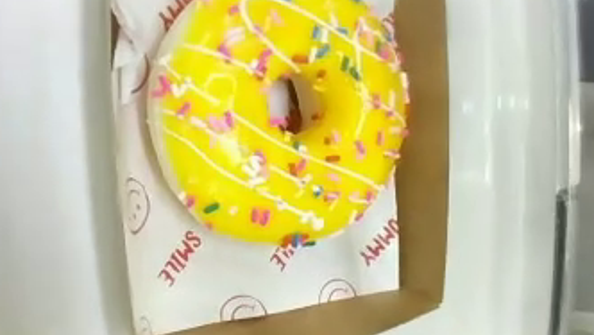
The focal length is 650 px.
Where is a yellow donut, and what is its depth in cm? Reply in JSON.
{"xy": [256, 181], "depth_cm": 19.3}
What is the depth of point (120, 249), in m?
0.211
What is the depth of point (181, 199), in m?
0.197
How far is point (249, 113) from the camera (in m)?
0.191
